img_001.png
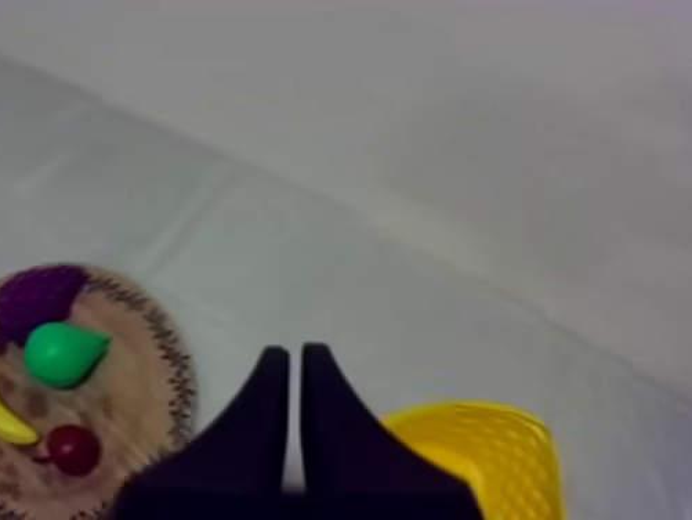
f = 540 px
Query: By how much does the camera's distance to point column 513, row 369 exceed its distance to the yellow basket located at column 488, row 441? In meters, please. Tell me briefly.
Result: It's 0.089 m farther away.
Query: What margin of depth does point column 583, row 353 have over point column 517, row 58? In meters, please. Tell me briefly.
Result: About 0.138 m.
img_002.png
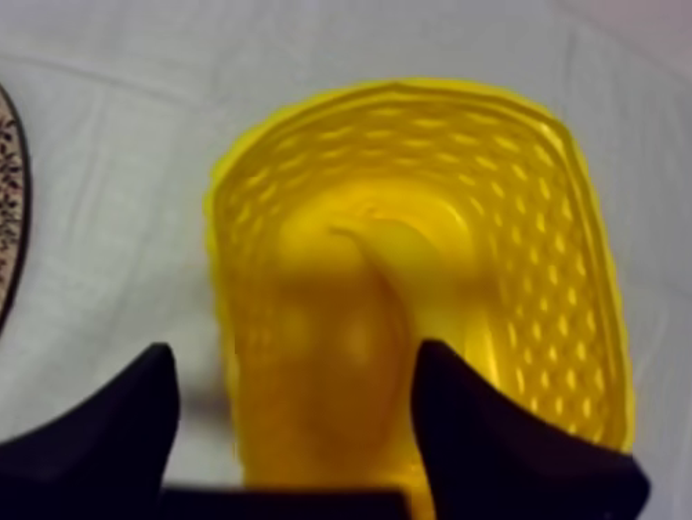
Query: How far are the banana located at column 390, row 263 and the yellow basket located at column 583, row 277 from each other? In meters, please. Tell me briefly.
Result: It's about 0.116 m.
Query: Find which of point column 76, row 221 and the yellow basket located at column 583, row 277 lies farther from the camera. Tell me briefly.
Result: That would be point column 76, row 221.
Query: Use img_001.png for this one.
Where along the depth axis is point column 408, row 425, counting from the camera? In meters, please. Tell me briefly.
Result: Looks like 0.428 m.
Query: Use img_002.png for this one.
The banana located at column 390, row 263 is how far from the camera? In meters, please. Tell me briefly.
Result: Around 0.318 m.
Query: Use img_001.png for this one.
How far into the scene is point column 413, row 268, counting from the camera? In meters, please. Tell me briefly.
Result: It's 0.606 m away.
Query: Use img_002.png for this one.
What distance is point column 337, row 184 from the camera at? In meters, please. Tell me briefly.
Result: Around 0.317 m.
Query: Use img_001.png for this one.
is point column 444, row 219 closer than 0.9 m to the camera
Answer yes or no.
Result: Yes.
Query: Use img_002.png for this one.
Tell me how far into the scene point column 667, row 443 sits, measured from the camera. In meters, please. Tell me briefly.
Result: The camera is 0.317 m from point column 667, row 443.
